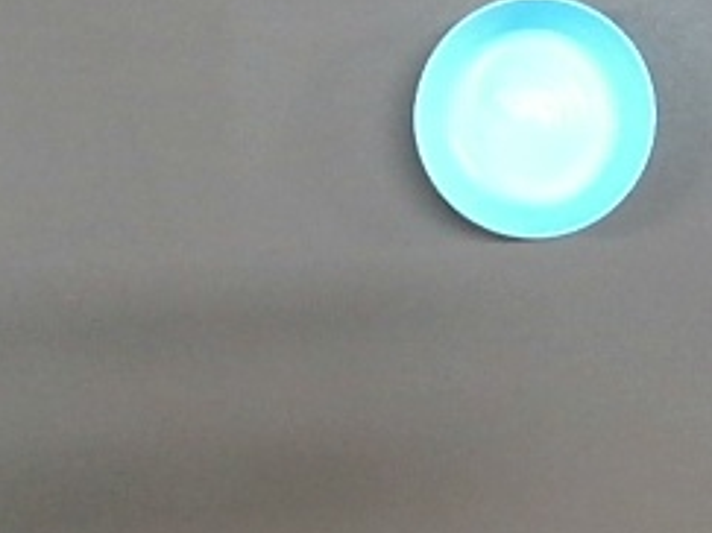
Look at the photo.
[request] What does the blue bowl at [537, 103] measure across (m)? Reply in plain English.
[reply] Edge to edge, the blue bowl at [537, 103] spans 0.123 metres.
